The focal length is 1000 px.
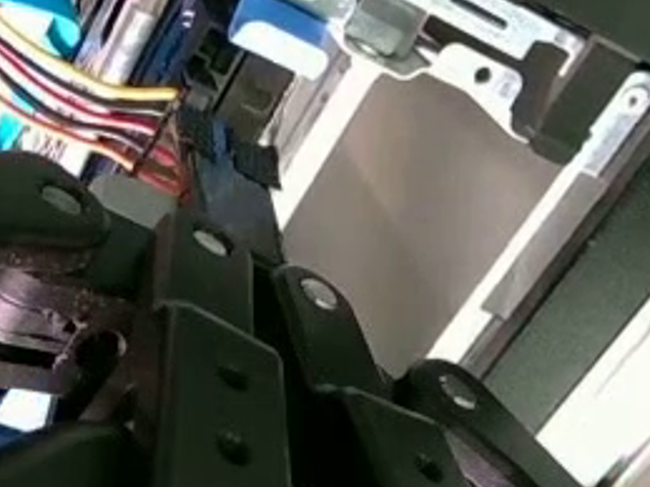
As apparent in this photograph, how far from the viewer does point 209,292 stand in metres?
0.110

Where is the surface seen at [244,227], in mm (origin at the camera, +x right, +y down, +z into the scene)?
(-12, -2, 142)

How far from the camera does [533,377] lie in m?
0.201

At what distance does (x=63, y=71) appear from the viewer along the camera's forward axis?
6.46 inches

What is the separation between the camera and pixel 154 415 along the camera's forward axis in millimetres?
84

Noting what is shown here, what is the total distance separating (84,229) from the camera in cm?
10.8

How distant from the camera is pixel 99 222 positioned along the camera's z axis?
0.366 feet

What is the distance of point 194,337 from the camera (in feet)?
0.311

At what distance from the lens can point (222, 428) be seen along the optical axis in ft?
0.277

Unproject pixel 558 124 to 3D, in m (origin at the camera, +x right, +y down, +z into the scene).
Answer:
(0.039, -0.021, 0.181)

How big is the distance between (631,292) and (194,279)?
110 millimetres

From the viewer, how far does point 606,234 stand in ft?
0.619

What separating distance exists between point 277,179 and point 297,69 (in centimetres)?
2.7

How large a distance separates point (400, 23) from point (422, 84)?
4.54 inches

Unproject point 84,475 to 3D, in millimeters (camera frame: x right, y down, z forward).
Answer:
(-20, 20, 81)
